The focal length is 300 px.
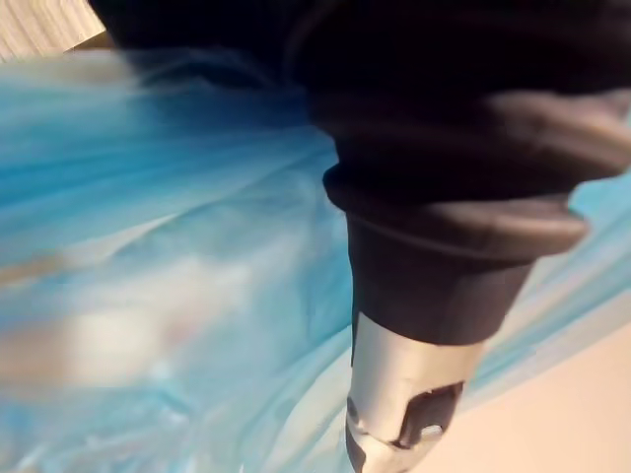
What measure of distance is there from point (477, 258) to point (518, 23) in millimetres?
59

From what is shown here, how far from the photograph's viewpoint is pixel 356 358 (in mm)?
139

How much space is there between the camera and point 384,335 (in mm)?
118

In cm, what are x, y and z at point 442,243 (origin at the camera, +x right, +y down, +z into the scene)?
(3.6, 0.0, 8.9)

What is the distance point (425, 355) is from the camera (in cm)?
11.2

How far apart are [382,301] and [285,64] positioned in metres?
0.085

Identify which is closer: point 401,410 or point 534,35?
point 534,35

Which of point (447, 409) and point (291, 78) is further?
point (447, 409)

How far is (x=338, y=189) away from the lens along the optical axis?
0.106m

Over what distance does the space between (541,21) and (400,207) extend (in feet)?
0.169

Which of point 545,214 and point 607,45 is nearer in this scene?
point 607,45

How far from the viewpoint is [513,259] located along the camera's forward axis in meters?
0.089

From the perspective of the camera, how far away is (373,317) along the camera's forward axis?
0.119 metres

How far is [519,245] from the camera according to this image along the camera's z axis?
0.277 ft

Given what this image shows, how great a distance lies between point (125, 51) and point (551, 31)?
13.5 centimetres

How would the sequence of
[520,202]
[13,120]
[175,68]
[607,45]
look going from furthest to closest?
[13,120] → [175,68] → [520,202] → [607,45]

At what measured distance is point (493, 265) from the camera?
3.61 inches

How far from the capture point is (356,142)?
0.311ft

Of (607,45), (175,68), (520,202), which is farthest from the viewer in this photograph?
(175,68)

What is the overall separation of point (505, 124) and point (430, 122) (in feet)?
0.057

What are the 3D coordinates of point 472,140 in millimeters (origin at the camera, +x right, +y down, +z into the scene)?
(38, -27, 76)

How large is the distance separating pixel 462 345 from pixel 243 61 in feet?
0.425

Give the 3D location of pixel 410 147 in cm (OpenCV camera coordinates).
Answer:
(2.5, -2.8, 8.4)
